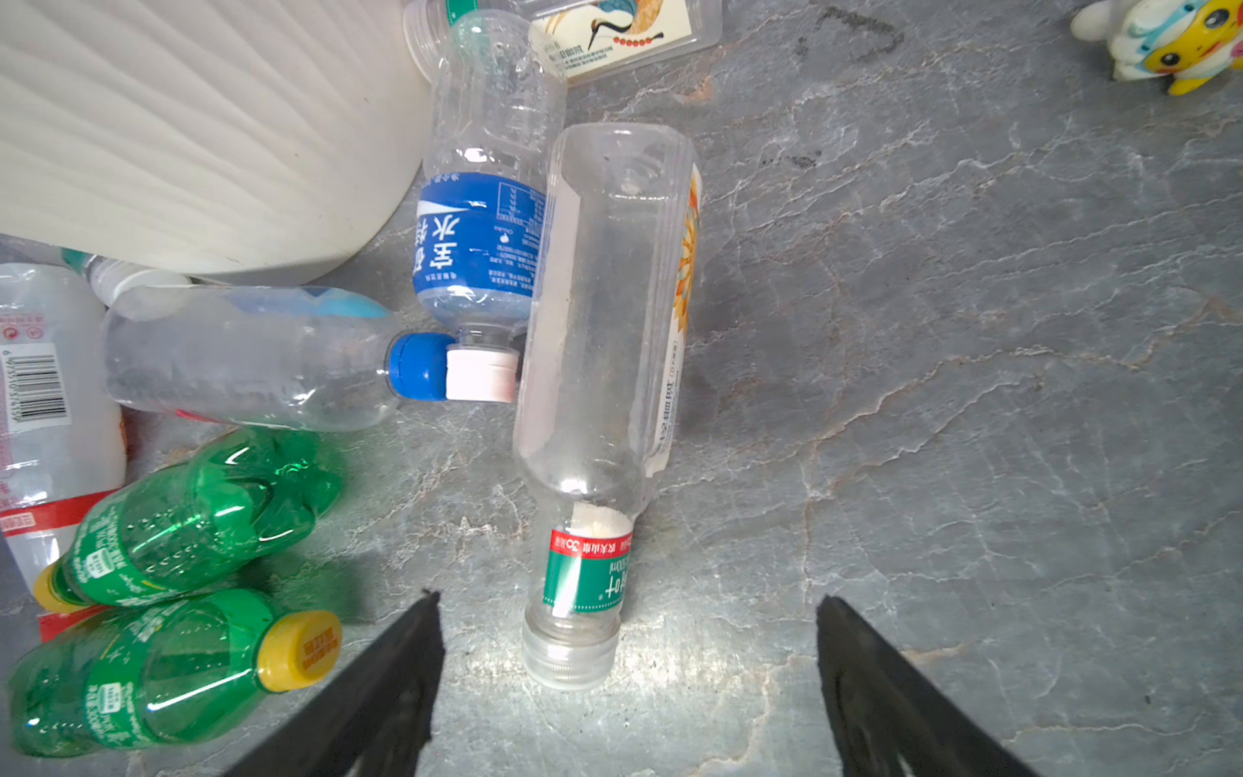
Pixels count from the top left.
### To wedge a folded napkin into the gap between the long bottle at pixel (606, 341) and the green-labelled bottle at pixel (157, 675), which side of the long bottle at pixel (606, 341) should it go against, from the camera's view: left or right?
left

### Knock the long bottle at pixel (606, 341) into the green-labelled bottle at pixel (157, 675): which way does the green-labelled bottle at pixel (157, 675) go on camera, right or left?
left

